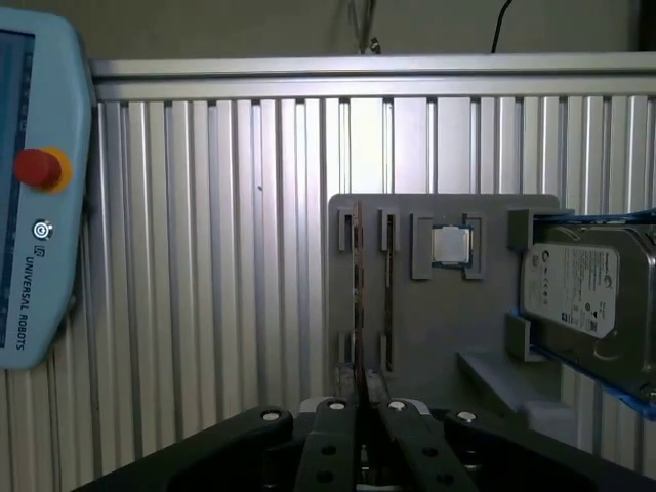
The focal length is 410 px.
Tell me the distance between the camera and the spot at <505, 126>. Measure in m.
0.361 m.
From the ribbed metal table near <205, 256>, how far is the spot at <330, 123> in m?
0.165 m.
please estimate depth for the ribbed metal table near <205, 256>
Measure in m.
0.369 m.
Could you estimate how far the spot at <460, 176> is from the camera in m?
0.363 m.
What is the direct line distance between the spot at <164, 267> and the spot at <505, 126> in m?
0.334 m.
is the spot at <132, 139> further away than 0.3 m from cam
Yes.
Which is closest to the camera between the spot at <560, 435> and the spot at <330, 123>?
The spot at <560, 435>.
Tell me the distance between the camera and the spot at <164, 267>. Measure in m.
0.370 m.
